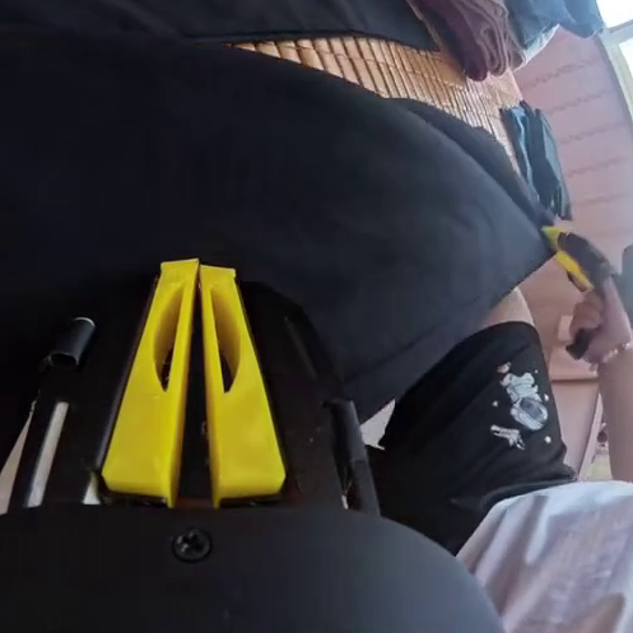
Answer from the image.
[request] In the actual world, the point at [52, 406] is how far from the point at [431, 8]? (in cm)
[reply] 68.6 cm.
[request] In the actual world, the point at [413, 84] is how far from the point at [223, 448]? (in cm)
[reply] 47.4 cm.
[request] In the actual world, the point at [501, 424] is how far from the point at [289, 423]? (in cm)
[reply] 34.1 cm.
[request] Guess how far the point at [223, 448] is from the lens. (in cm)
[reply] 6.9 cm.
[request] Looking at this photo, is the point at [289, 423] farther from the camera than the point at [443, 457]? Yes or no?
[reply] No.
[request] What distance is the point at [501, 424] from the camera at? (in cm)
[reply] 34.4 cm.
